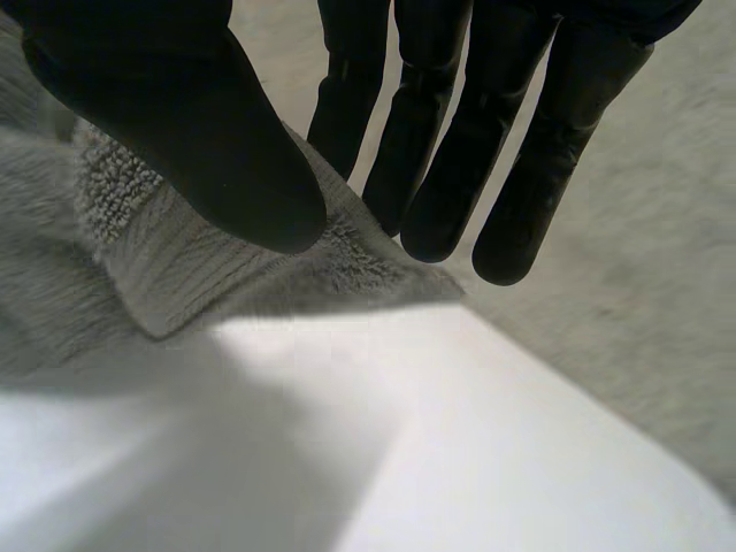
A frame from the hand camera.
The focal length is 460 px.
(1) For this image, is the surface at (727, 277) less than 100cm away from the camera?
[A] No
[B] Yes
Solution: [B]
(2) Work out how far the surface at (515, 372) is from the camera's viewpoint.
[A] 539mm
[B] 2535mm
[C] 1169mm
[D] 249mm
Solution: [A]
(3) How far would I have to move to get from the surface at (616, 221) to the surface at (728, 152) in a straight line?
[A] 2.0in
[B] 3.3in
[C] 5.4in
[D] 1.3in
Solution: [C]
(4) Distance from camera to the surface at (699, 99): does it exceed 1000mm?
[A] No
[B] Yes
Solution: [A]
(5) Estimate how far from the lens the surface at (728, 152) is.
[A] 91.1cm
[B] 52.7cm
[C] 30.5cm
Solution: [B]
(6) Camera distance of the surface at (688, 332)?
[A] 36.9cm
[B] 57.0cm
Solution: [B]
